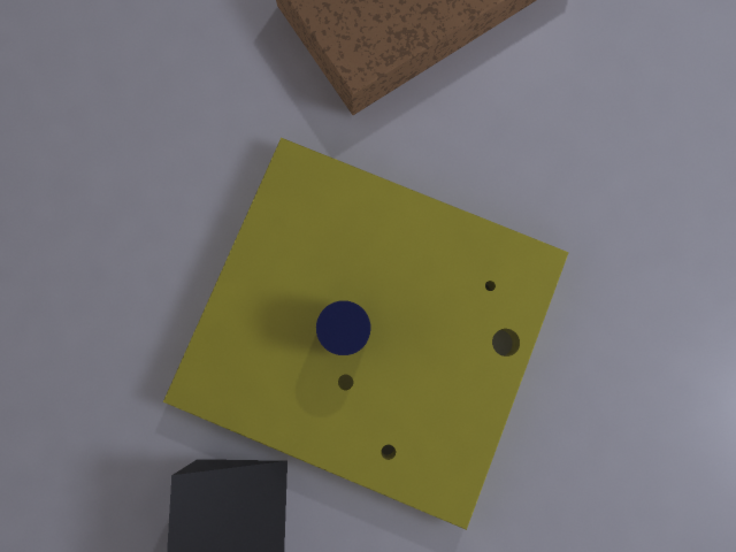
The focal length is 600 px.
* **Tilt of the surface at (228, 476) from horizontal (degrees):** 42
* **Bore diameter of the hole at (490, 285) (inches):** 0.2
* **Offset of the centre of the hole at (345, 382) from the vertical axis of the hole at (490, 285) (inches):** 3.1
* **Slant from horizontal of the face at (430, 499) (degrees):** 0
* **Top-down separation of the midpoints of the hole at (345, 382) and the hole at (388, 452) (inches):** 1.4
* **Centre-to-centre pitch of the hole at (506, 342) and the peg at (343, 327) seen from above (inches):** 2.8
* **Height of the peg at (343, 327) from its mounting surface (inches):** 0.9
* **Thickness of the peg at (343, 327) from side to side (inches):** 0.9
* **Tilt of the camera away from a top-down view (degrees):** 8
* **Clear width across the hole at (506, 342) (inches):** 0.5
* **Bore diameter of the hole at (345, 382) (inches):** 0.3
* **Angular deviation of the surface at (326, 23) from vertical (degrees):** 90
